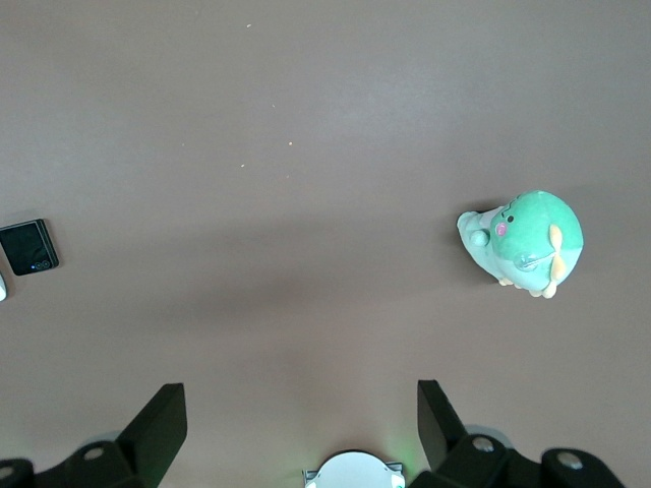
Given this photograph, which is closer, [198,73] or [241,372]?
[198,73]

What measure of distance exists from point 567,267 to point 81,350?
2.538 feet

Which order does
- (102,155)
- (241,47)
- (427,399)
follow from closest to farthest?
(427,399) < (241,47) < (102,155)

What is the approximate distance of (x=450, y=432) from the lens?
0.114 m

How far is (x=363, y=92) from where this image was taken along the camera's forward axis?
1.918ft

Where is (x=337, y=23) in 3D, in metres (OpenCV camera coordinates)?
(0.013, -0.320, 0.564)

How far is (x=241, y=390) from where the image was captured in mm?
705

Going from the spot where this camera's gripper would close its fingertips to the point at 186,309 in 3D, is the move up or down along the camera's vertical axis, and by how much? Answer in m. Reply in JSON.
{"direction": "down", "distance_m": 0.050}

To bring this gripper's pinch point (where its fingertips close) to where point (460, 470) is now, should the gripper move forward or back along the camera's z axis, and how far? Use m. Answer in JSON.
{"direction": "back", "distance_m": 0.070}

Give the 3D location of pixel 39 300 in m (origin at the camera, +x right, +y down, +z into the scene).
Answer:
(-0.501, 0.095, 0.676)

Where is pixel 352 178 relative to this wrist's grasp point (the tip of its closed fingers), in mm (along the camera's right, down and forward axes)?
(49, -164, 451)

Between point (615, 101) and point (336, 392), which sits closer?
point (615, 101)

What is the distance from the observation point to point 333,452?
0.729 meters

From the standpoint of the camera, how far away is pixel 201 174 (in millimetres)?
620

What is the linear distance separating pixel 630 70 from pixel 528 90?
0.475 feet

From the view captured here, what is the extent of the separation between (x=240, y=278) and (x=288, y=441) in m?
0.326

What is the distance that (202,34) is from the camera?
573 mm

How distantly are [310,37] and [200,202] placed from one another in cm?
30.1

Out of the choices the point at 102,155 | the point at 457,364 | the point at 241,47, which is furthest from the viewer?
the point at 457,364

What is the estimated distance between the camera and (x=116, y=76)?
59.0cm

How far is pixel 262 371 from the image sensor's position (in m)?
0.694

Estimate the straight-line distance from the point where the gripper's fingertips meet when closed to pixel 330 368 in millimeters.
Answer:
549

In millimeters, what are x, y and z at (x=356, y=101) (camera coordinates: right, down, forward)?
(43, -216, 588)

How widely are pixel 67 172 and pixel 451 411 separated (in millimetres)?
700

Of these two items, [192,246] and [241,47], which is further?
[192,246]

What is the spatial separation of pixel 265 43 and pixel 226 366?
0.532 meters

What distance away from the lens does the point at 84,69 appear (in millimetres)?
589
